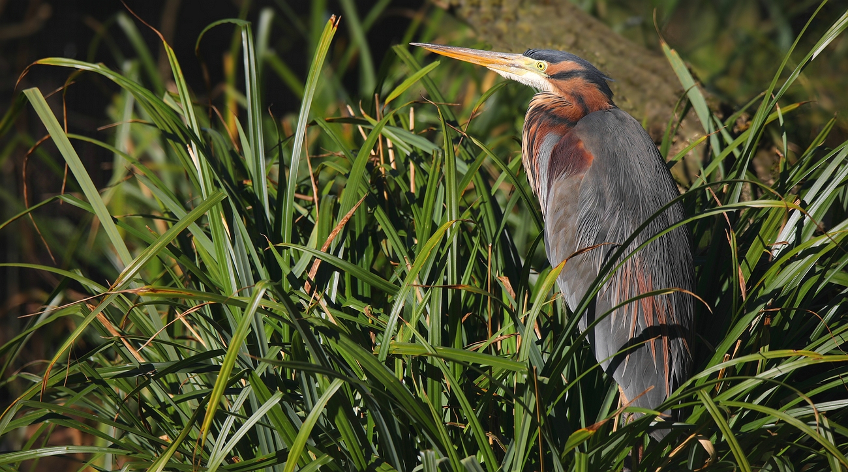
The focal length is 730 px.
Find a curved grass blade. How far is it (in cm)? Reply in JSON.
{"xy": [302, 133], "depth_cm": 89.9}
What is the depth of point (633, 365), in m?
0.845
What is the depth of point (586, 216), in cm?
94.5
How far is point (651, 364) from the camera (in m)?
0.861
